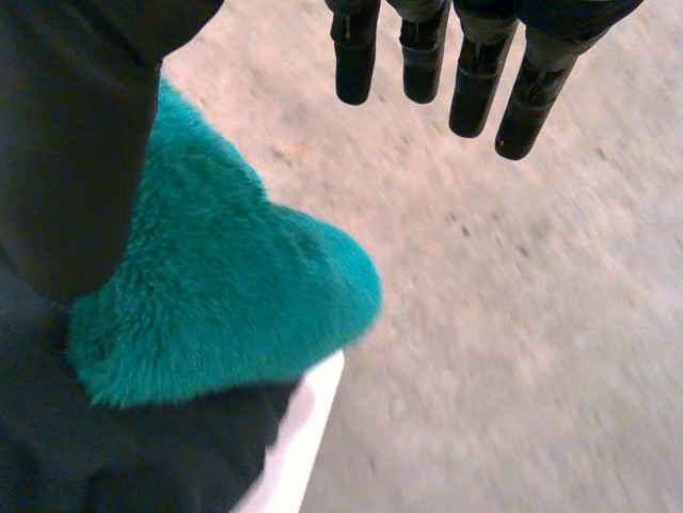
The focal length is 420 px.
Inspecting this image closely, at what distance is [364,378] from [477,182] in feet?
0.936

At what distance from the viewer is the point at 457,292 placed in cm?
52.2

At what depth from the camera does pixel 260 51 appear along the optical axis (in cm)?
52.6

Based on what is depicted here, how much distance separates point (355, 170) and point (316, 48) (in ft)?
0.518

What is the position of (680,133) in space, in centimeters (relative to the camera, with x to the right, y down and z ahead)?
(39.2, -13.7, 47.6)

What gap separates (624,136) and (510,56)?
162mm

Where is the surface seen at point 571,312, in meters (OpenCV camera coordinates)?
(0.284, 0.072, 0.507)

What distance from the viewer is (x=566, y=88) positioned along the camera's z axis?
19.17 inches

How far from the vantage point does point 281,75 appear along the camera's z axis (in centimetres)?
52.6

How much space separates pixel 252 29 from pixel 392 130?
0.218 metres

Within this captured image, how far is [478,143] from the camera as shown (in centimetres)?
50.4

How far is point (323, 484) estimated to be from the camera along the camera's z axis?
56.7cm

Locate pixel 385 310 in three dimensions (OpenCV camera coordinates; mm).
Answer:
(61, 73, 534)

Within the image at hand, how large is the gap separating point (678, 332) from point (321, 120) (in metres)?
0.499

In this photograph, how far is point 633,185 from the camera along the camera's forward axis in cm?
48.7

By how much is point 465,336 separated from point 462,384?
0.205ft

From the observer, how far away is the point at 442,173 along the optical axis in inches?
20.17

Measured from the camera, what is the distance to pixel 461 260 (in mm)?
518
